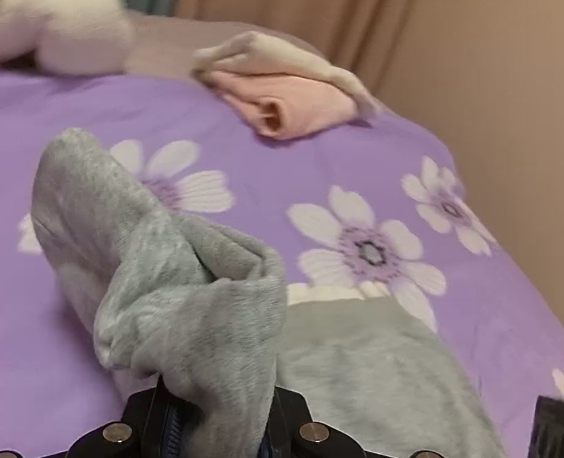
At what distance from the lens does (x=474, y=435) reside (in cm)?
25.1

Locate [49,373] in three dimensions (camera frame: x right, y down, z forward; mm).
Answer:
(-152, 95, 205)

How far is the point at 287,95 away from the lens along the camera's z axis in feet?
1.76

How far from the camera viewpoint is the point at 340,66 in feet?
4.79

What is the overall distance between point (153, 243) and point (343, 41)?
4.970 ft

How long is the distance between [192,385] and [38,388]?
17.7cm

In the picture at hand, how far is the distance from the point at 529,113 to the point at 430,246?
2.544 feet

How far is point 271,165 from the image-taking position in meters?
0.53

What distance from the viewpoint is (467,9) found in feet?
3.63

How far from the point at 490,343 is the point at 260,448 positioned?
17.38 inches

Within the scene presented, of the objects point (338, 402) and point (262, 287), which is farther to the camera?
point (338, 402)

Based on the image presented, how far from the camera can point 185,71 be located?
0.68 m

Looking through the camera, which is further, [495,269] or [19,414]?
[495,269]

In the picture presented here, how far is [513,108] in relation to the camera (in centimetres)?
99.9

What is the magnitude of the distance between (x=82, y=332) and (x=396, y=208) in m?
0.51

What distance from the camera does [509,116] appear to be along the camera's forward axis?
3.338ft

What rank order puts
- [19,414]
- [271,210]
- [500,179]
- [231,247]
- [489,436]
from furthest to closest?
[500,179] → [271,210] → [489,436] → [19,414] → [231,247]

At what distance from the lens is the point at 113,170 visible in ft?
0.45

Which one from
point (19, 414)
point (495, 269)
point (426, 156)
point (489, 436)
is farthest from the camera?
point (426, 156)

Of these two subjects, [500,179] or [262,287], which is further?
[500,179]

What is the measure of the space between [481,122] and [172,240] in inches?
50.42

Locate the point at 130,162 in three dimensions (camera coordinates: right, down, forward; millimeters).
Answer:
(-187, -87, 447)

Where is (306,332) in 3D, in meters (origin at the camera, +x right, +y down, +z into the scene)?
(0.020, 0.081, 0.292)
